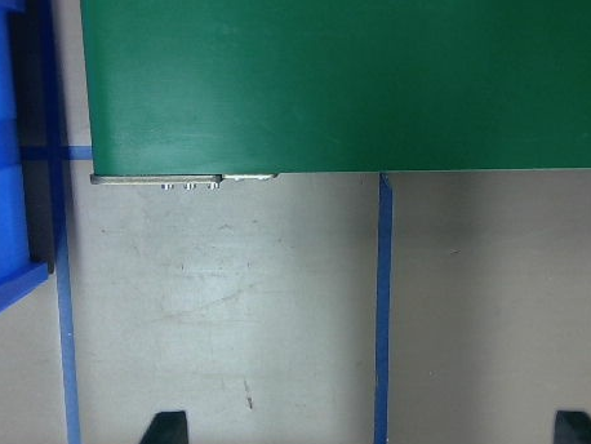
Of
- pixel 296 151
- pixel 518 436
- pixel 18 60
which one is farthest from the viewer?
pixel 518 436

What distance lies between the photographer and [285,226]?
44.5 centimetres

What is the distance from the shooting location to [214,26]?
1.161 ft

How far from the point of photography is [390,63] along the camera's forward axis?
0.35m

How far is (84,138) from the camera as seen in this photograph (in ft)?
1.44

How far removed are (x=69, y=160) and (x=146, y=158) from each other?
0.10m

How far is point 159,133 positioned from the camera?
366 mm

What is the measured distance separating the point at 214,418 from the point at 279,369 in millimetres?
65

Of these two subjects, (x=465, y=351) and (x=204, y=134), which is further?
(x=465, y=351)

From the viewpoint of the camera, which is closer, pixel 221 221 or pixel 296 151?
pixel 296 151

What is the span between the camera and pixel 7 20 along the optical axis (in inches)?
16.23

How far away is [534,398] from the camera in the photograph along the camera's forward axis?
1.516 ft

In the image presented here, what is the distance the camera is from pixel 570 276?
442mm

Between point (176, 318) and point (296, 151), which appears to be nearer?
point (296, 151)

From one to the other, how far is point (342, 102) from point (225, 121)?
72mm

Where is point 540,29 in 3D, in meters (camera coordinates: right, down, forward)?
(0.145, -0.115, 0.345)

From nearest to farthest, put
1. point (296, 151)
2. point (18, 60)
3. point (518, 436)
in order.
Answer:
1. point (296, 151)
2. point (18, 60)
3. point (518, 436)

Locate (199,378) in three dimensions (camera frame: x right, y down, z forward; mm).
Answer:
(-74, 121, 472)

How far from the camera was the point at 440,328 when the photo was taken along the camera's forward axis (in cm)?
45.5

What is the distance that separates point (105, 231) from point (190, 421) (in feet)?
0.53

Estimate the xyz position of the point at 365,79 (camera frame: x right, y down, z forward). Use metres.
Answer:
(0.042, -0.086, 0.355)

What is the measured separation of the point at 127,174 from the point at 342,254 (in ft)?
0.55

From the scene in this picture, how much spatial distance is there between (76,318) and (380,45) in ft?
0.99
